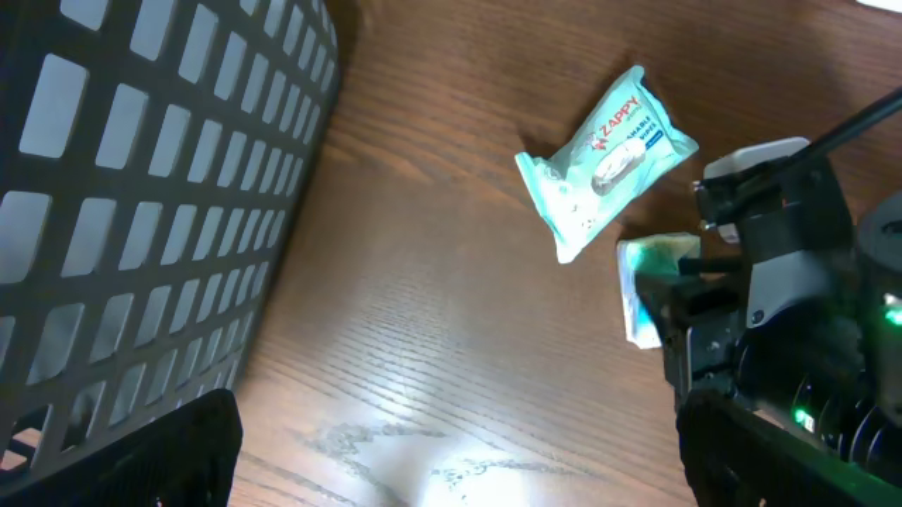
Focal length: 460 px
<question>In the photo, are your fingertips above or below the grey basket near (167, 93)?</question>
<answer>In the photo, the fingertips are below the grey basket near (167, 93).</answer>
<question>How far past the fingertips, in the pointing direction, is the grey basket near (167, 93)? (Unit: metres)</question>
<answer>For the fingertips to be even with the grey basket near (167, 93), the arm must advance 0.095m.</answer>
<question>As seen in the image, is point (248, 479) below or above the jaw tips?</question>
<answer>Point (248, 479) appears below the jaw tips in the image.</answer>
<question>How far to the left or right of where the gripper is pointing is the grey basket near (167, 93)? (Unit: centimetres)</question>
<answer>Lining my fingers up with the grey basket near (167, 93) takes a sideways move of 10.0cm to the left.</answer>
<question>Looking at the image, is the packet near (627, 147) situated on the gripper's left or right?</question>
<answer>In the photo, the packet near (627, 147) is found to the right of the gripper.</answer>
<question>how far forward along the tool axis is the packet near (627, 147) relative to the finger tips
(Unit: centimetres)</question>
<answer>The forward distance from the fingertips along the gripper's axis to the packet near (627, 147) is 22.8cm.</answer>
